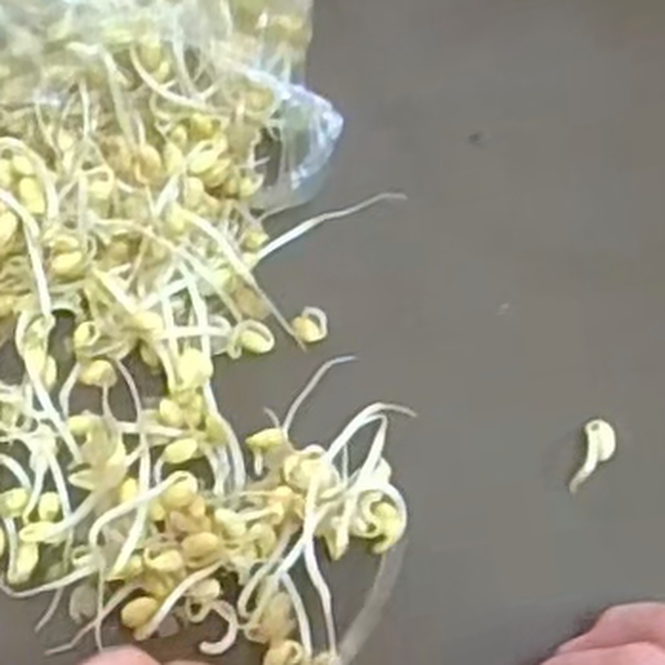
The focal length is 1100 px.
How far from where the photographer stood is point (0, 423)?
34.3cm

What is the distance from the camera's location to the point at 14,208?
0.351m

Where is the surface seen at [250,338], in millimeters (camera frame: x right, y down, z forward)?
(-28, 2, 372)

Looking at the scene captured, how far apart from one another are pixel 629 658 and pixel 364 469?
0.318 ft

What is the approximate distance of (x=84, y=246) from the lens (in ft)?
1.165

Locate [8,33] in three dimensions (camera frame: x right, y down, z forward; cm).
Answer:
(-10.7, -9.8, 35.4)

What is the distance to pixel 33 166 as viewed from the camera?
35.4 cm

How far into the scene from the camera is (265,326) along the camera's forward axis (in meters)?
0.374

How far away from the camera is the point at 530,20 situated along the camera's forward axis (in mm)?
467

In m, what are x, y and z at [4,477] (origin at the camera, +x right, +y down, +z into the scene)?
(-0.105, 0.046, 0.340)

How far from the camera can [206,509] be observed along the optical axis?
13.26 inches

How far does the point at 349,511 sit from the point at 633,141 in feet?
0.600

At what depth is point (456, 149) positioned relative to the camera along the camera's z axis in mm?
422

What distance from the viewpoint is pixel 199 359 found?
0.357 m

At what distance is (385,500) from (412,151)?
0.147 metres
